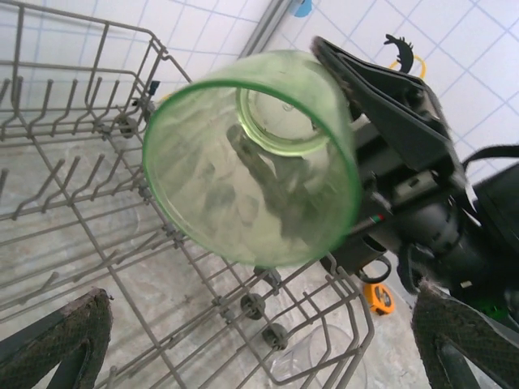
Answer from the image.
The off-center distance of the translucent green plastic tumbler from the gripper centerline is 0.5 centimetres to the left.
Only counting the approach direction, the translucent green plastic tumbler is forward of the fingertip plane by 6.7 centimetres.
